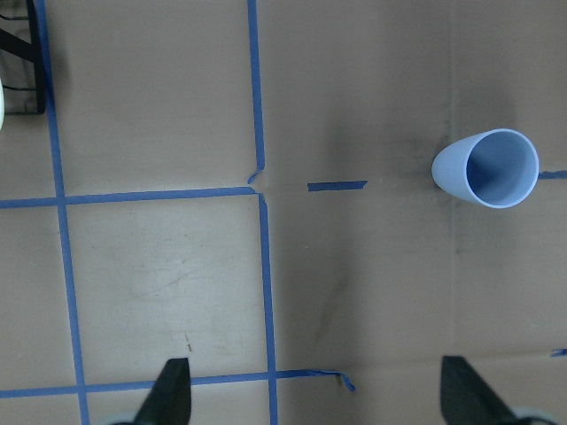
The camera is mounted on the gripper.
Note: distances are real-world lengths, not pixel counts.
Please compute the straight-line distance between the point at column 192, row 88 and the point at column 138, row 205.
around 15.4 centimetres
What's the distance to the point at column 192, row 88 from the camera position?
around 48.0 centimetres
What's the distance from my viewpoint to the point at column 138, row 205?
around 49.2 centimetres
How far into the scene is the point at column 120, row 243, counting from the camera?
around 49.6 centimetres
